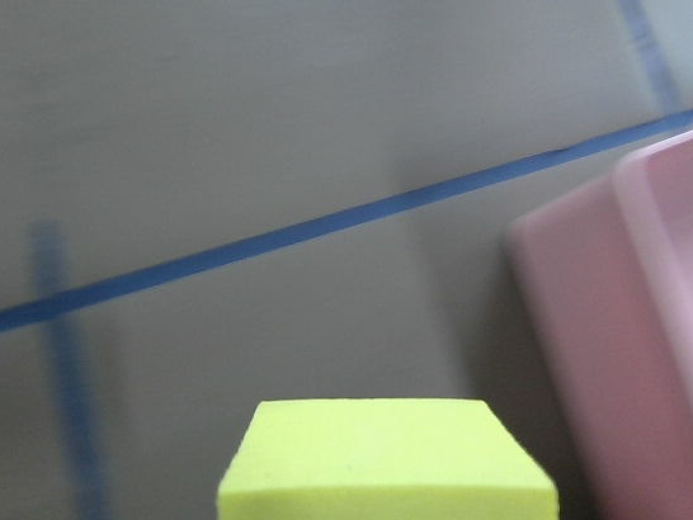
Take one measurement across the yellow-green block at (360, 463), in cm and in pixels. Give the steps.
True size ≈ 5.4 cm
Opposite edges: (231, 463), (536, 463)
Size in pixels = 536 - 231 = 305 px
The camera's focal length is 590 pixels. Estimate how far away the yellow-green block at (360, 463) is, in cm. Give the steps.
Distance from the camera = focal length · true size / size in pixels = 590 · 5.4 / 305 = 10.4 cm
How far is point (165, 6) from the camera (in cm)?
31.8
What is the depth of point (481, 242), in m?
0.341
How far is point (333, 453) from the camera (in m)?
0.109
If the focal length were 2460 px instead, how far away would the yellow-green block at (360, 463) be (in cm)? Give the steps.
Distance from the camera = focal length · true size / size in pixels = 2460 · 5.4 / 305 = 43.6 cm
